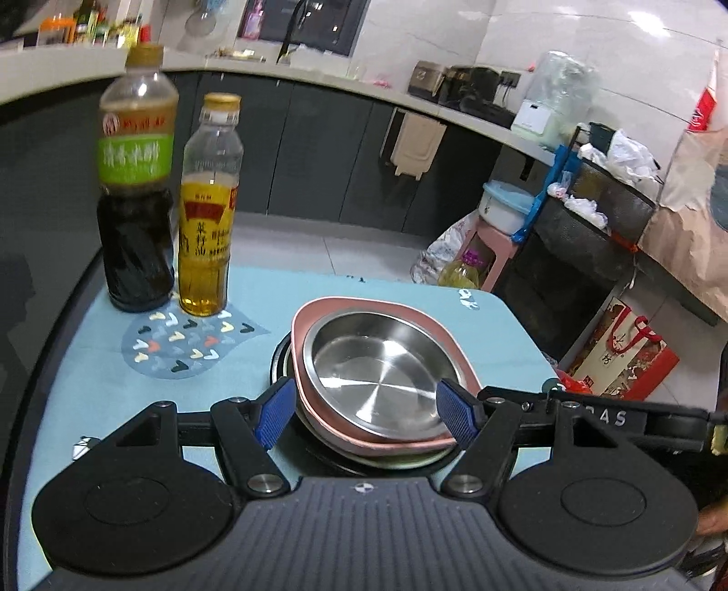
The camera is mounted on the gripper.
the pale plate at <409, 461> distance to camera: 19.6 centimeters
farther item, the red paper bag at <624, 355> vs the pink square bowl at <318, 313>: the red paper bag
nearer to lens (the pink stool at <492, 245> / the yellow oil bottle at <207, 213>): the yellow oil bottle
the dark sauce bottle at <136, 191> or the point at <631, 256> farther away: the point at <631, 256>
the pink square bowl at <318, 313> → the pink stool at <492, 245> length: 102.3 centimeters
